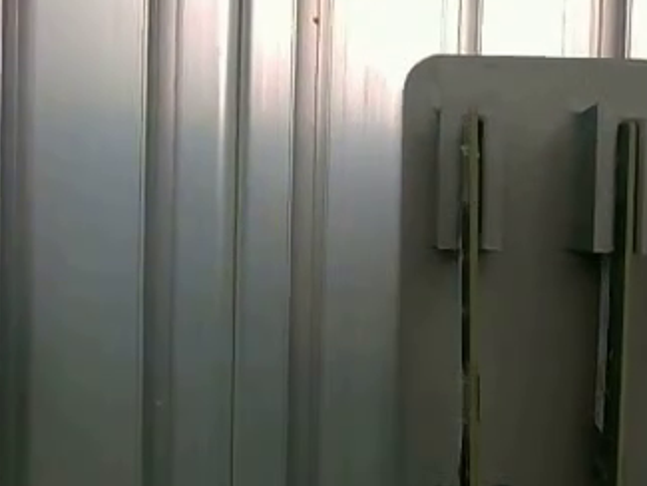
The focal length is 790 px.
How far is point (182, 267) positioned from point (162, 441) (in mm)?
48

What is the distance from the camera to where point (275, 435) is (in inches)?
8.49

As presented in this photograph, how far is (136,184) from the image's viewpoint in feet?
0.715

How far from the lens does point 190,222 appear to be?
0.217 m

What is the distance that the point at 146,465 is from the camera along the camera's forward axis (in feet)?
0.725

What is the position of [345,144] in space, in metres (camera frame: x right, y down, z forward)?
(0.006, -0.026, 0.210)

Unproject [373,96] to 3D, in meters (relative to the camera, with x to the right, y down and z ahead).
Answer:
(0.014, -0.039, 0.209)

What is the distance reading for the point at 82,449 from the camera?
222 mm

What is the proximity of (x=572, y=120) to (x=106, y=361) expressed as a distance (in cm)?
14.0

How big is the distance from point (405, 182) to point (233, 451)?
8.6cm

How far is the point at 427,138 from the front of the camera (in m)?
0.203

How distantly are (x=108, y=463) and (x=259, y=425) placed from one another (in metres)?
0.043

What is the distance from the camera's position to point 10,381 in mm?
224

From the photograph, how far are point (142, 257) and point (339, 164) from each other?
5.9 centimetres

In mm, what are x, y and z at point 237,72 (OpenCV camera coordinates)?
(-23, -46, 216)

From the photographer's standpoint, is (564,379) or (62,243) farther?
(62,243)

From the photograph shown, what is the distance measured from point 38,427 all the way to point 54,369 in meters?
0.017

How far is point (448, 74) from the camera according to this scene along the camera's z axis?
20.2cm

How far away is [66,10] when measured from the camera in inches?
8.64
